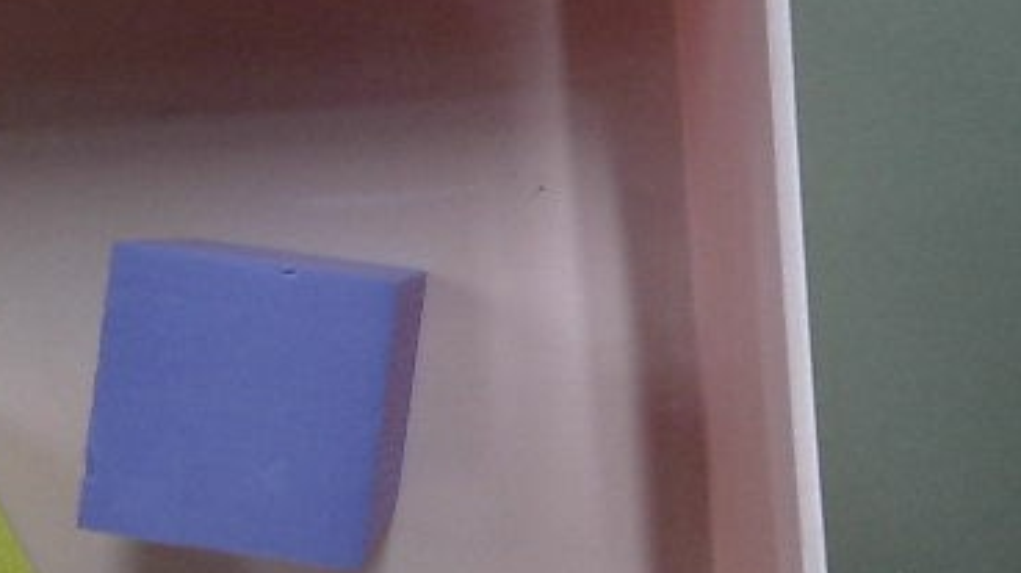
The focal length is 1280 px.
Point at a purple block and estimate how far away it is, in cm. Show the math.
Pixel: (253, 369)
Endpoints: (231, 551), (271, 249)
Apparent size = sqrt((271 - 231)^2 + (551 - 249)^2) = 305 px
Real size: about 6.3 cm
Distance from the camera = focal length * real size / apparent size = 1280 * 6.3 / 305 = 26.4 cm
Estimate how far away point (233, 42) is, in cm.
32.5
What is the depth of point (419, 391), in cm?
32.5
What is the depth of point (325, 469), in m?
0.265
